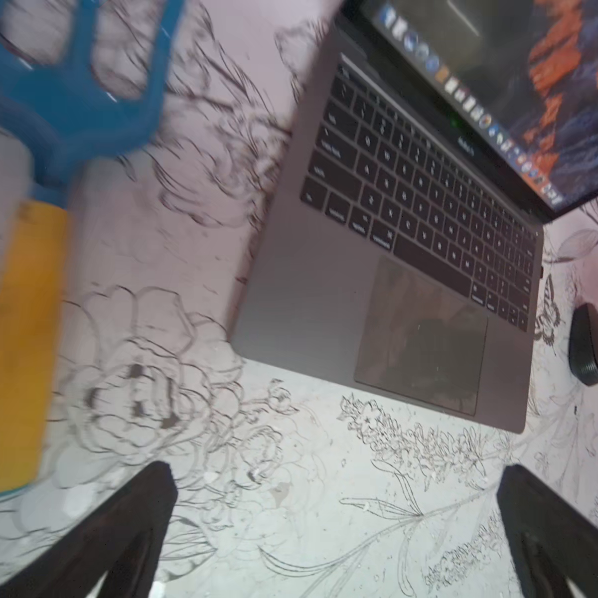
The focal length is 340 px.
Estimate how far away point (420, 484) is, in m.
0.26
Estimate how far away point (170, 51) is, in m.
0.18
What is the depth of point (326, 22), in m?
0.24
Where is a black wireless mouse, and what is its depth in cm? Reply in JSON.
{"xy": [588, 352], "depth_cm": 40.7}
